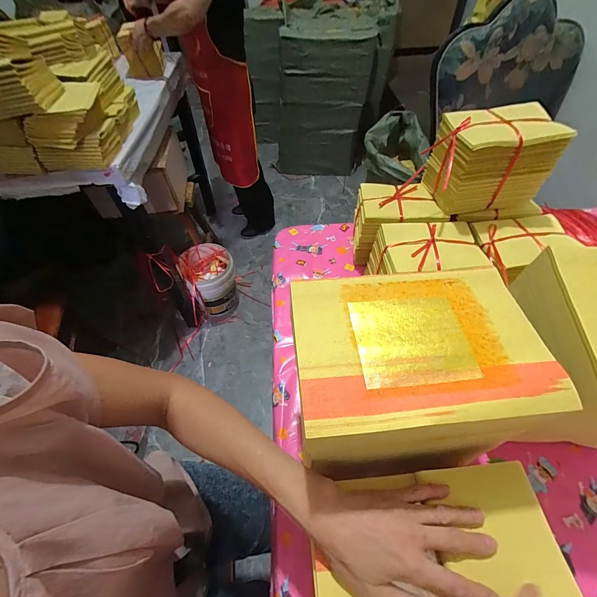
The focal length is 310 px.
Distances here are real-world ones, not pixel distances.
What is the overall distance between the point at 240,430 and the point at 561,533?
1.409 feet

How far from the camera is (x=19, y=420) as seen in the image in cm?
21.0

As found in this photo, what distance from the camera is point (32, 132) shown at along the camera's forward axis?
738 mm

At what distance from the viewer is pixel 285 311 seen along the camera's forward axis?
0.603 m

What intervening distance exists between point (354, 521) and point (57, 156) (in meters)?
1.001

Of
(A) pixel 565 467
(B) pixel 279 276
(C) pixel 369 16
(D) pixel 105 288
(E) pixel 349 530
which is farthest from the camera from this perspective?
(C) pixel 369 16

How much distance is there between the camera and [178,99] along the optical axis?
1563mm

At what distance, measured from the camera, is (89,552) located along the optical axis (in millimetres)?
216

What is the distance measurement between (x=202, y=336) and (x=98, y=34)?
4.669 feet

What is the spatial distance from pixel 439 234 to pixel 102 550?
22.67 inches

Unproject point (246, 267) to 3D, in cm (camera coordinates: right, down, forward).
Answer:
(-29.4, -17.5, 172.5)

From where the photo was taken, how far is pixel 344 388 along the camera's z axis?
26.7 cm

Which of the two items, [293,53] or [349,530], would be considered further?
[293,53]

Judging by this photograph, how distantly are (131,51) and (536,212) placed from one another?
164.2cm

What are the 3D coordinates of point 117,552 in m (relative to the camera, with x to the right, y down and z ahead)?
(-0.138, 0.193, 0.233)

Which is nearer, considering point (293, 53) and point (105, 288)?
point (105, 288)

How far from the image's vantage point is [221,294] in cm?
143.9

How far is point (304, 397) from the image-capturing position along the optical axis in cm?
26.1

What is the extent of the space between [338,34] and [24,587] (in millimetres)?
2124

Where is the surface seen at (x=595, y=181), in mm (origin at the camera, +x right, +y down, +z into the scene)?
(906, -357, 931)

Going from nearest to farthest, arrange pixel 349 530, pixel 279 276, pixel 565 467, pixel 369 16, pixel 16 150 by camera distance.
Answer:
pixel 349 530 < pixel 565 467 < pixel 279 276 < pixel 16 150 < pixel 369 16

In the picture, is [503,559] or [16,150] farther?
[16,150]

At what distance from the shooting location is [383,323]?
0.305m
